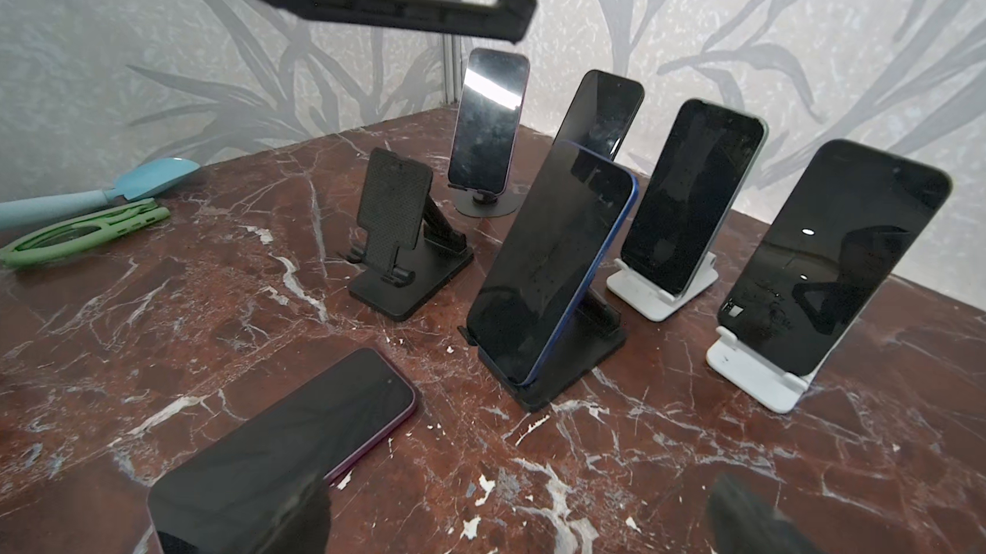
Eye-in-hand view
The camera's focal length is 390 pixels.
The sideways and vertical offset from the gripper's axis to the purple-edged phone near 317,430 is 5 in to the left and 5 in down.
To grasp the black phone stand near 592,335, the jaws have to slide right.
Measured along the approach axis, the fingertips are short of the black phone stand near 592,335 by 8 in.
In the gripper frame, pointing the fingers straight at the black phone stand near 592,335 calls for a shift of 2 in to the right and 4 in down.
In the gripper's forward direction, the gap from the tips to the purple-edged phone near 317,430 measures 5 in.
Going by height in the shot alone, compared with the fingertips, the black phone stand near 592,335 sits higher.
